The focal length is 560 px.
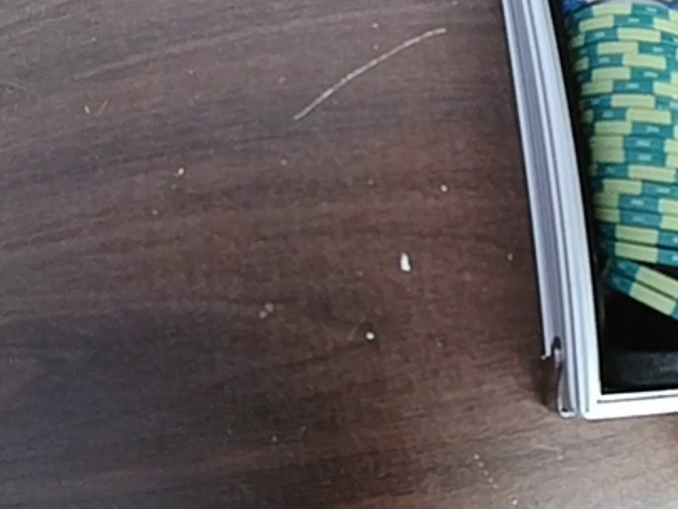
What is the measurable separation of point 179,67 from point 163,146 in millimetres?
28

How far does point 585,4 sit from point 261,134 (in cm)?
9.8

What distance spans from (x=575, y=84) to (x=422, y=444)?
10.3 cm

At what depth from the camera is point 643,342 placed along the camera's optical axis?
10.8cm

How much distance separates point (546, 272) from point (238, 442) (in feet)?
0.306

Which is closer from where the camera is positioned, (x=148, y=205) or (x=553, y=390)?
(x=553, y=390)

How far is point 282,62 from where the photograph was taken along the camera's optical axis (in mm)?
170

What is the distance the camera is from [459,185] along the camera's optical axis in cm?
15.5

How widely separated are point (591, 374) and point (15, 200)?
0.178 metres

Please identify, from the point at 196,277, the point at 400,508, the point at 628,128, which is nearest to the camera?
the point at 628,128

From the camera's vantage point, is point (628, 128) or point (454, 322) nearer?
point (628, 128)

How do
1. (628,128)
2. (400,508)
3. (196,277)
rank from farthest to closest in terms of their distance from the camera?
(196,277) → (400,508) → (628,128)

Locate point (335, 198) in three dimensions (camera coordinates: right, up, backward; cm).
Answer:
(-0.1, 1.6, -15.7)

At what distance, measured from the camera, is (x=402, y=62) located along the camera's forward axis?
166mm

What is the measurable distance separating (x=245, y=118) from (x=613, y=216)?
0.108 m

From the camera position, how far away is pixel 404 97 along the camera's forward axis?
0.163m

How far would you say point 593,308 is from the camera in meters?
0.115

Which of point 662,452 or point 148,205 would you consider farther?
point 148,205

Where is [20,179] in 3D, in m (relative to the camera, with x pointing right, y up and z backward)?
(-0.107, 0.027, -0.170)

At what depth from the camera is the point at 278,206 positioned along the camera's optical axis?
0.158 meters

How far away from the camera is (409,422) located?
0.141 metres

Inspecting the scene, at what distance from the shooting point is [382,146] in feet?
0.525

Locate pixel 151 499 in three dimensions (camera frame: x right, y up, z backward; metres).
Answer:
(-0.054, -0.067, -0.142)
